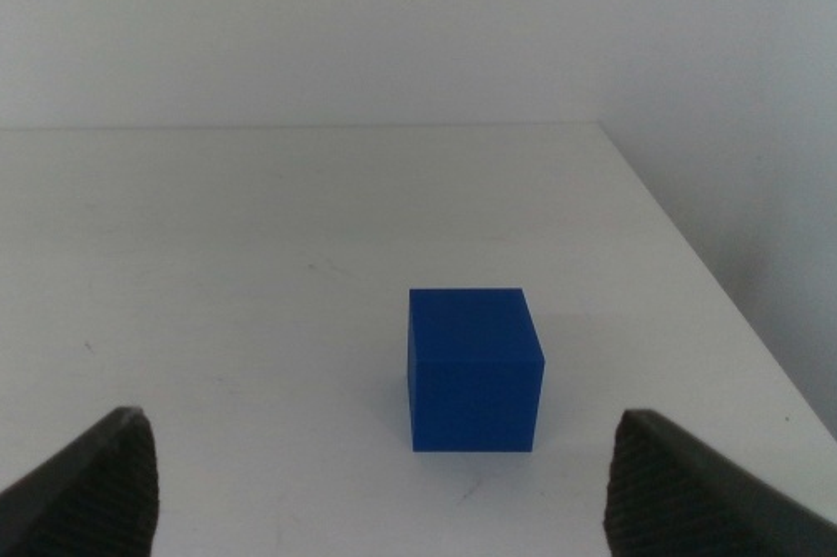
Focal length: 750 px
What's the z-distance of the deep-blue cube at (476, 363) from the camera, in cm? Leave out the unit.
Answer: 29.3
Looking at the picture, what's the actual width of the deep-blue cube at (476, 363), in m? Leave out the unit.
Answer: 0.052
